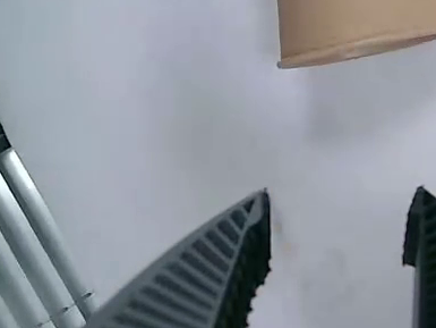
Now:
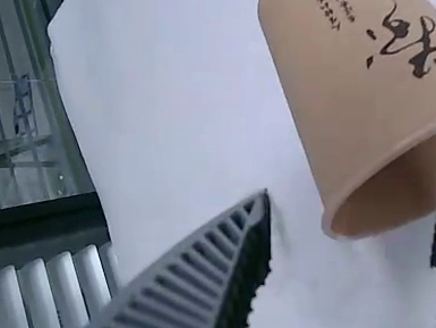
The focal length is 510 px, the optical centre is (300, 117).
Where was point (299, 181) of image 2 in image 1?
[268, 56]
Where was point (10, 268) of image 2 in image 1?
out of view
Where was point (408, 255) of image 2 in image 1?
[383, 106]
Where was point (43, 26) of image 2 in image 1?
out of view
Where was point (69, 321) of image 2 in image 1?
out of view
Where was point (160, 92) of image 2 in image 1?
out of view
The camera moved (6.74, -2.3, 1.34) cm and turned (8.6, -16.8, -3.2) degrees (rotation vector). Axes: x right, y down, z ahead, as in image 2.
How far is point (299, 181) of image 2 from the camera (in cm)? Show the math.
In image 1: (268, 56)
Lens distortion: small
Corrected for the turn = (268, 56) rotated by (-8.6, 16.8, 3.2) degrees = (421, 135)
Disparity in x = 421 - 299 = 122 px
Pixels from centre = 421 - 300 = 121 px
Depth = (focal length * move right - pixels from centre * move ahead) / disparity = (510 * 6.74 - 121 * 1.34) / 122 = (3437.4 - 162.14) / 122 = 3275.26 / 122 = 26.8 cm
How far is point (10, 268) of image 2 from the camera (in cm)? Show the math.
In image 1: out of view, so can't triangulate
Depth ~ 44.7 cm
